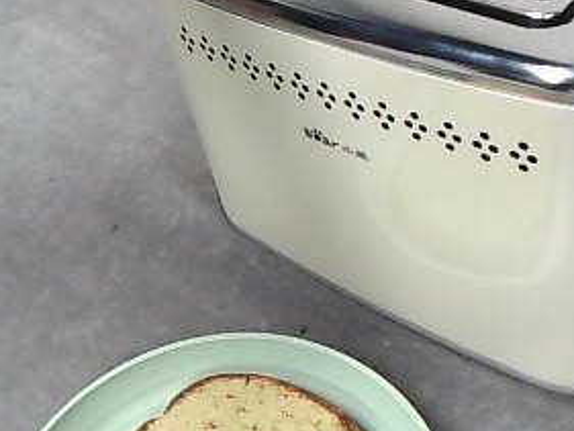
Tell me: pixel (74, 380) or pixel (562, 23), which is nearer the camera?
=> In the comparison between pixel (74, 380) and pixel (562, 23), the closer to the camera is pixel (562, 23).
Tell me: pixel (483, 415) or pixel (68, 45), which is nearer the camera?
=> In the comparison between pixel (483, 415) and pixel (68, 45), the closer to the camera is pixel (483, 415).
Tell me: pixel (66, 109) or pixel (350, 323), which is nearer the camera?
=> In the comparison between pixel (66, 109) and pixel (350, 323), the closer to the camera is pixel (350, 323).
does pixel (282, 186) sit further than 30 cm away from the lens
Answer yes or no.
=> yes
